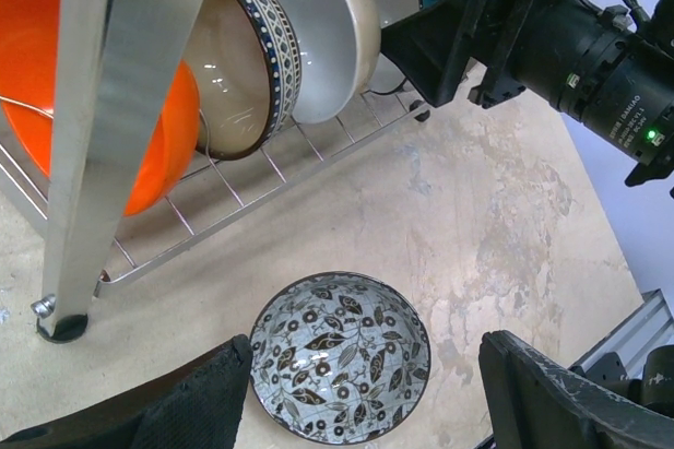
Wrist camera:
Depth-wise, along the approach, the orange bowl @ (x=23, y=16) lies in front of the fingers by 15.4 cm.
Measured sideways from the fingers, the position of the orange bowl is 17.1 cm to the left.
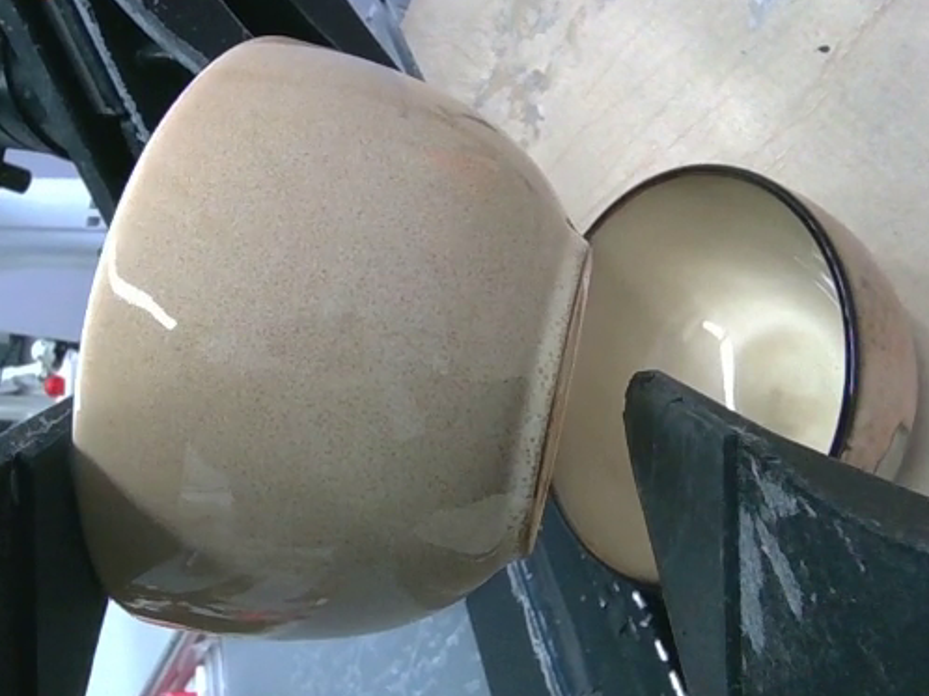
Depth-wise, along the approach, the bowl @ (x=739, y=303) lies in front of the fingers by 10.3 cm.
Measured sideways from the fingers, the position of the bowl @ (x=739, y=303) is 12.8 cm to the right.
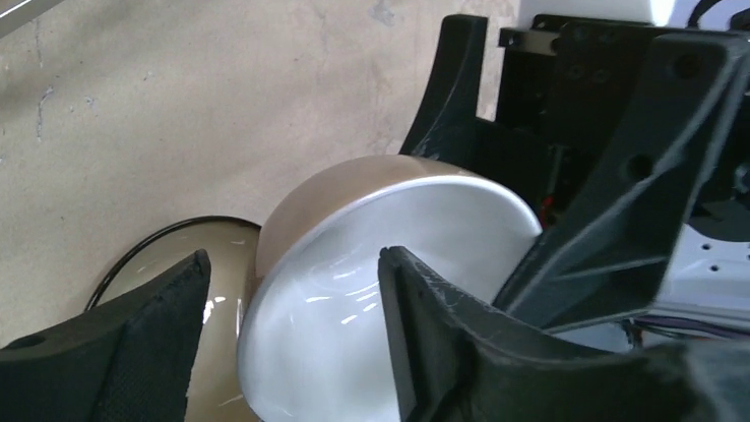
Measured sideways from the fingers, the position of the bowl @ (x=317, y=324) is 0.5 cm to the right.
